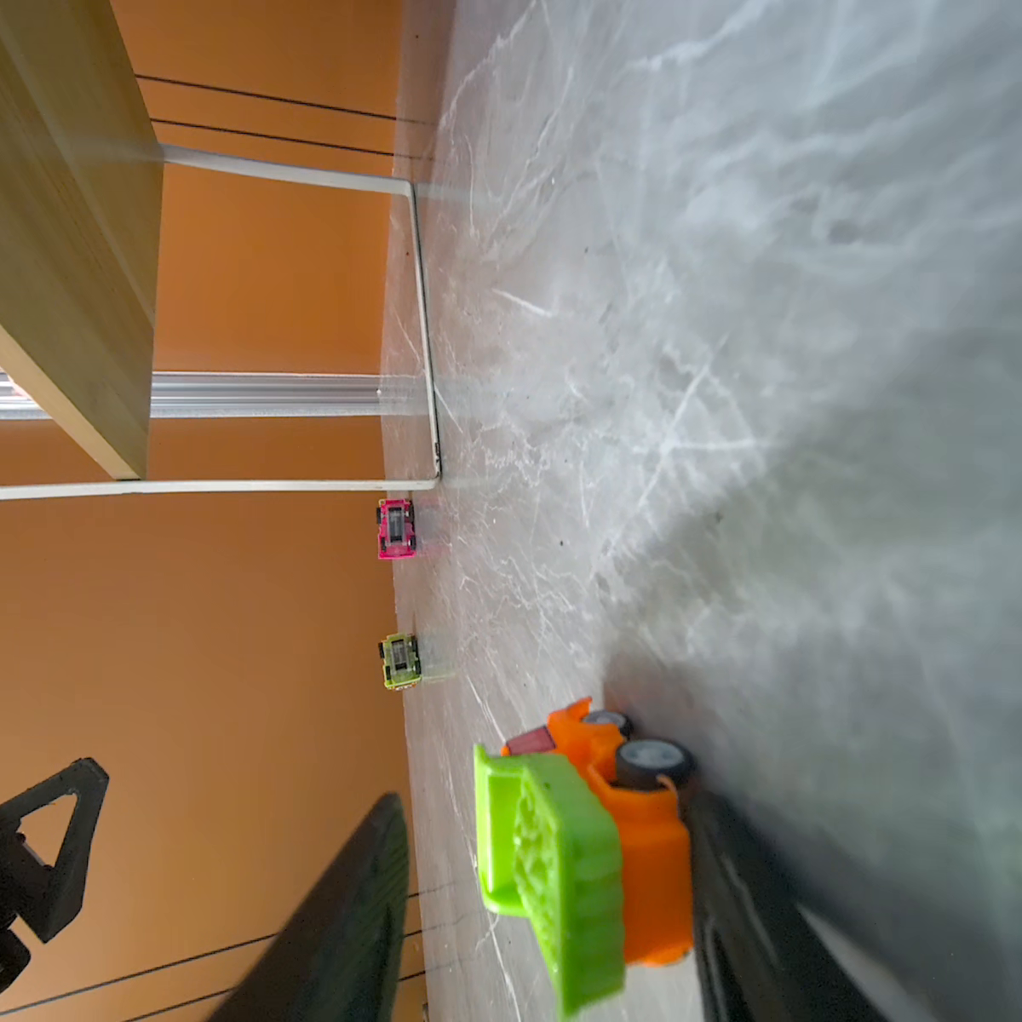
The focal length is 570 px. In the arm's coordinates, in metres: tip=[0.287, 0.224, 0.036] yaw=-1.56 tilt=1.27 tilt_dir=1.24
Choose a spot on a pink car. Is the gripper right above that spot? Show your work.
Pink car: pixel (398, 537)
Spot straight below the gripper: (542, 820)
Error right in the image ≈ -0.398 m
Error up in the image ≈ -0.038 m, ignoring height (the point only appears above the landing spot because of the viewpoint)
Image right, in the arm's axes = (cos(yaw), sin(yaw)) = (cos(-1.56), sin(-1.56)) = (0.011, -1.000)
Image up, in the arm's axes = (-sin(yaw), cos(yaw)) = (1.000, 0.011)
Move = error right × image right + error up × image up = -0.398 × (0.011, -1.000) + (-0.038) × (1.000, 0.011) = (-0.042, 0.398) m
Target = tip + move = (0.287, 0.224) + (-0.042, 0.398) = (0.245, 0.622) m
Length of the move = √((-0.042)² + 0.398²) = 0.400 m
Lined up (within 0.02 m)? 0.400 ≥ 0.02, so no
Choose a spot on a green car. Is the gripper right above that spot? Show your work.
Green car: pixel (398, 651)
Spot straight below the gripper: (542, 820)
Error right in the image ≈ -0.405 m
Error up in the image ≈ -0.132 m, ignoring height (the point only appears above the landing spot because of the viewpoint)
Image right, in the arm's axes = (cos(yaw), sin(yaw)) = (cos(-1.56), sin(-1.56)) = (0.011, -1.000)
Image up, in the arm's axes = (-sin(yaw), cos(yaw)) = (1.000, 0.011)
Move = error right × image right + error up × image up = -0.405 × (0.011, -1.000) + (-0.132) × (1.000, 0.011) = (-0.136, 0.404) m
Target = tip + move = (0.287, 0.224) + (-0.136, 0.404) = (0.151, 0.628) m
Length of the move = √((-0.136)² + 0.404²) = 0.426 m
Lined up (within 0.02 m)? 0.426 ≥ 0.02, so no
